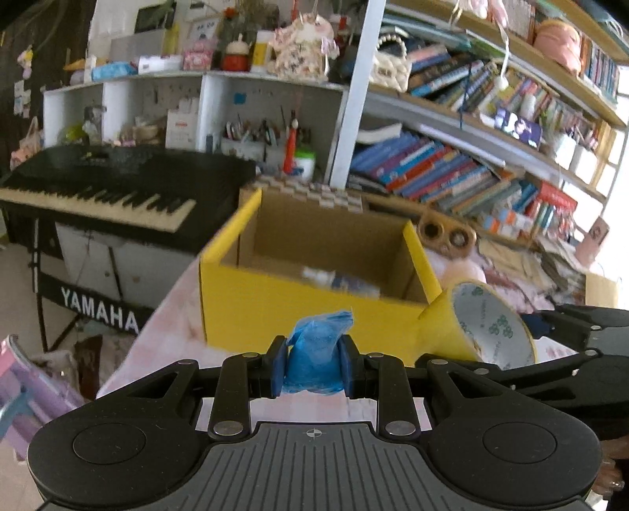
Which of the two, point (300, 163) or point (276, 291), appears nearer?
point (276, 291)

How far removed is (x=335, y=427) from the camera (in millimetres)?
61

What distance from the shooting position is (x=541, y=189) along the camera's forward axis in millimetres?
742

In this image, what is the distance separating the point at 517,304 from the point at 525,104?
57.2 cm

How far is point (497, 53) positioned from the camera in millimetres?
478

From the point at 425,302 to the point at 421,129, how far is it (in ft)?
1.862

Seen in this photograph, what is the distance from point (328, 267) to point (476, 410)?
16.80 inches

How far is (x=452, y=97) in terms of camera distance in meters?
0.636

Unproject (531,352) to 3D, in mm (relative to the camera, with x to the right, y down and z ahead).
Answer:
(149, 56, 157)

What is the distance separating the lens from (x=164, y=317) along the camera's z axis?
0.331 metres

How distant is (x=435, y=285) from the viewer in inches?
11.52

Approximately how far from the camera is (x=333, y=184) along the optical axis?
0.723 meters

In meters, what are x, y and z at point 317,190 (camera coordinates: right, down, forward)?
(0.005, -0.191, 0.679)

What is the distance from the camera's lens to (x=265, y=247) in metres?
0.471

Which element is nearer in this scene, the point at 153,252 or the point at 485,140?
the point at 485,140

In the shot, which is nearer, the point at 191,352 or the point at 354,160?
the point at 191,352

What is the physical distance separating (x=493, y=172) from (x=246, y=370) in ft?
2.984

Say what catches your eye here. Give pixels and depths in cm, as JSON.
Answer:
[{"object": "crumpled blue wrapper", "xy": [317, 353], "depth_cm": 12.8}]
